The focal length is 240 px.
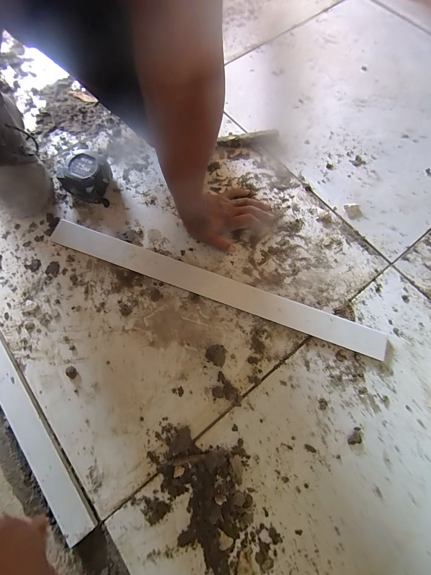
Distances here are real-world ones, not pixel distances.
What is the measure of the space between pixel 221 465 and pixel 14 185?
57.3 cm

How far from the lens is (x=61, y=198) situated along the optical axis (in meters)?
0.489

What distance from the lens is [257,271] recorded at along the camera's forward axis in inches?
17.40

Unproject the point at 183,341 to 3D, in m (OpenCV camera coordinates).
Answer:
(-0.052, 0.089, 0.401)

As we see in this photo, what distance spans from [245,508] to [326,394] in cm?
19.4

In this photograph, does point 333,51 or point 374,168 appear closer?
point 374,168

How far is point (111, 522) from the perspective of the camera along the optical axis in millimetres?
330

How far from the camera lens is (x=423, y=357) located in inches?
15.53

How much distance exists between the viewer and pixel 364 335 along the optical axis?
39.4 centimetres

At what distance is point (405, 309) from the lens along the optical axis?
0.421m

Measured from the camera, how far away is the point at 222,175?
0.510 metres

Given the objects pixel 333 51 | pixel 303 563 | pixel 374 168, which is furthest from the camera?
pixel 333 51

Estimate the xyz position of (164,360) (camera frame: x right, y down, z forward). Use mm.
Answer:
(-81, 118, 391)

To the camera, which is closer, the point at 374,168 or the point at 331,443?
the point at 331,443

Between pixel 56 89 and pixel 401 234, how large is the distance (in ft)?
2.760

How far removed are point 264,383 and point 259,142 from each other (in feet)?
1.652

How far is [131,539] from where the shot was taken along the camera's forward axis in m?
0.324

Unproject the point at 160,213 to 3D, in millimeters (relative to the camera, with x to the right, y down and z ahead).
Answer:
(-109, -146, 478)

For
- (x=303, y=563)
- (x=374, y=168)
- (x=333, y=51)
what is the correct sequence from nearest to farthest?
(x=303, y=563)
(x=374, y=168)
(x=333, y=51)

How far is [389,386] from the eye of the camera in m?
0.382

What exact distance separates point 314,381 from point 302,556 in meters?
0.216

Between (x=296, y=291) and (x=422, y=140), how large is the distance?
472 mm

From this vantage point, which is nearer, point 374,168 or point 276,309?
point 276,309
